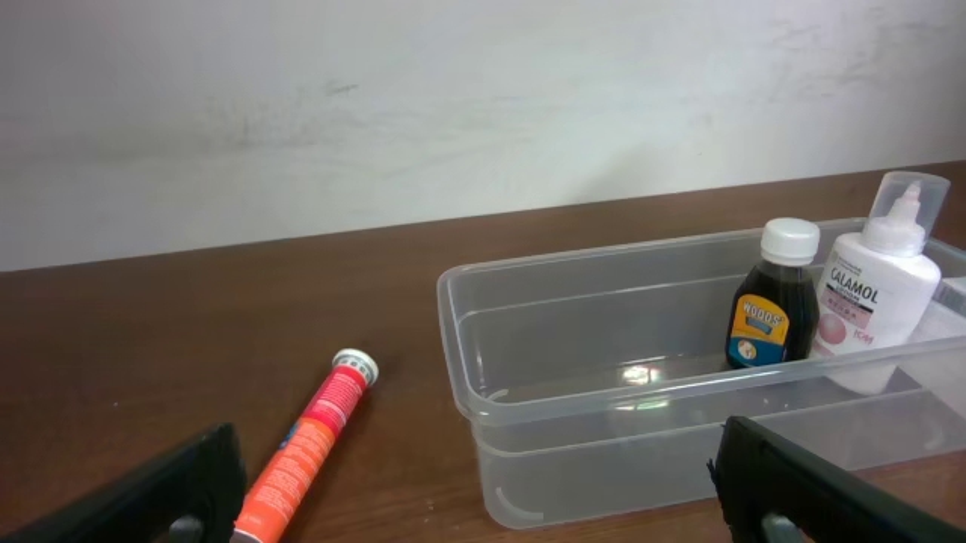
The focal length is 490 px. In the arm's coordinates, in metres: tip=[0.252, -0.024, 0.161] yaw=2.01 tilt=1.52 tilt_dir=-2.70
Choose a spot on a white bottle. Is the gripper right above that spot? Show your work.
White bottle: pixel (880, 276)
Going straight down, the gripper lands: below the picture
Offset right in the picture ~ 0.241 m
Offset up in the picture ~ 0.193 m
Picture right, in the arm's axes = (cos(yaw), sin(yaw)) = (cos(2.01), sin(2.01)) = (-0.425, 0.905)
Picture up, in the arm's axes = (-sin(yaw), cos(yaw)) = (-0.905, -0.425)
Move = offset right * picture right + offset up * picture up = 0.241 * (-0.425, 0.905) + 0.193 * (-0.905, -0.425) = (-0.277, 0.136) m
New position = tip + move = (0.252, -0.024) + (-0.277, 0.136) = (-0.025, 0.112) m
Distance to move = sqrt((-0.277)**2 + 0.136**2) = 0.309 m
Lined up (within 0.02 m)? 0.309 >= 0.02, so no
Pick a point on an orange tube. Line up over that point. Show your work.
Orange tube: pixel (279, 489)
Going straight down, the gripper lands: below the picture
Offset right in the picture ~ -0.118 m
Offset up in the picture ~ 0.107 m
Picture right, in the arm's axes = (cos(yaw), sin(yaw)) = (cos(2.01), sin(2.01)) = (-0.425, 0.905)
Picture up, in the arm's axes = (-sin(yaw), cos(yaw)) = (-0.905, -0.425)
Move = offset right * picture right + offset up * picture up = -0.118 * (-0.425, 0.905) + 0.107 * (-0.905, -0.425) = (-0.047, -0.152) m
New position = tip + move = (0.252, -0.024) + (-0.047, -0.152) = (0.205, -0.176) m
Distance to move = sqrt((-0.047)**2 + (-0.152)**2) = 0.159 m
Lined up before the move (within 0.02 m)? 0.159 >= 0.02, so no
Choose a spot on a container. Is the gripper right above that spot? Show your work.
Container: pixel (628, 408)
Going straight down, the gripper lands: below the picture
Offset right in the picture ~ 0.061 m
Offset up in the picture ~ 0.095 m
Picture right, in the arm's axes = (cos(yaw), sin(yaw)) = (cos(2.01), sin(2.01)) = (-0.425, 0.905)
Picture up, in the arm's axes = (-sin(yaw), cos(yaw)) = (-0.905, -0.425)
Move = offset right * picture right + offset up * picture up = 0.061 * (-0.425, 0.905) + 0.095 * (-0.905, -0.425) = (-0.112, 0.015) m
New position = tip + move = (0.252, -0.024) + (-0.112, 0.015) = (0.140, -0.009) m
Distance to move = sqrt((-0.112)**2 + 0.015**2) = 0.113 m
Lined up (within 0.02 m)? 0.113 >= 0.02, so no
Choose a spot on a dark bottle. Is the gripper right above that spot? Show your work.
Dark bottle: pixel (773, 314)
Going straight down, the gripper lands: below the picture
Offset right in the picture ~ 0.183 m
Offset up in the picture ~ 0.198 m
Picture right, in the arm's axes = (cos(yaw), sin(yaw)) = (cos(2.01), sin(2.01)) = (-0.425, 0.905)
Picture up, in the arm's axes = (-sin(yaw), cos(yaw)) = (-0.905, -0.425)
Move = offset right * picture right + offset up * picture up = 0.183 * (-0.425, 0.905) + 0.198 * (-0.905, -0.425) = (-0.257, 0.081) m
New position = tip + move = (0.252, -0.024) + (-0.257, 0.081) = (-0.005, 0.057) m
Distance to move = sqrt((-0.257)**2 + 0.081**2) = 0.269 m
Lined up (within 0.02 m)? 0.269 >= 0.02, so no
